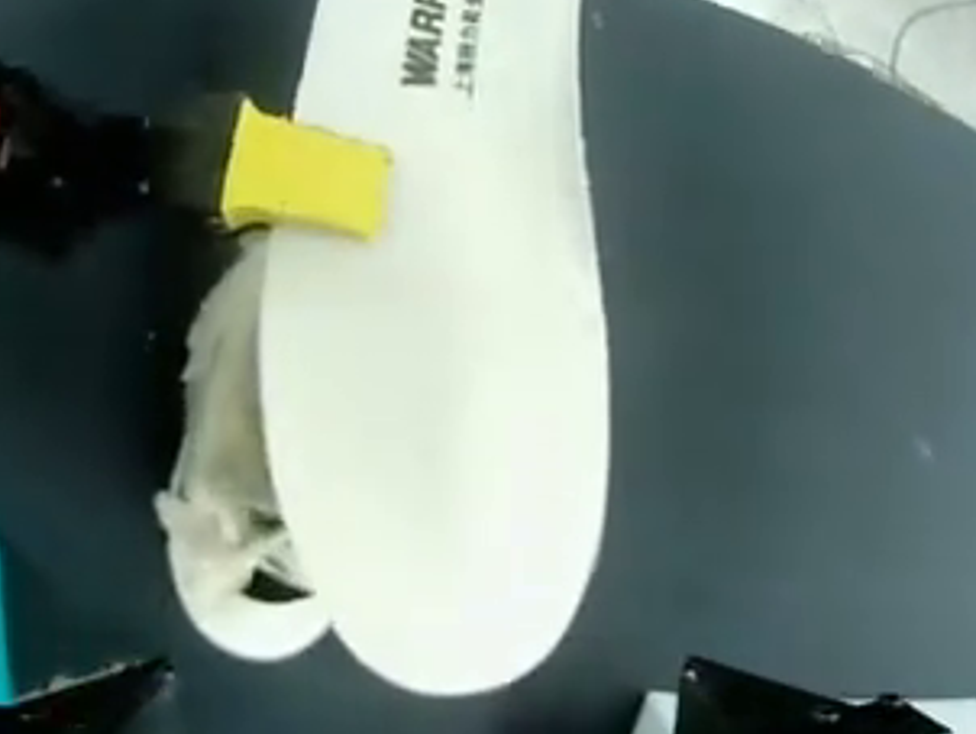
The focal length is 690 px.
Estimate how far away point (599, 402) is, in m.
0.162
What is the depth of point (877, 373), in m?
0.320
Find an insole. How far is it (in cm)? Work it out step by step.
Location: (457, 260)
Opposite edges: (261, 273), (597, 252)
Size in the image = sqrt((597 - 261)^2 + (273 - 252)^2) = 337 px
Real size: about 7.9 cm
Distance = focal length * real size / size in the image = 690 * 7.9 / 337 = 16.2 cm
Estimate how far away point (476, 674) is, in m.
0.163
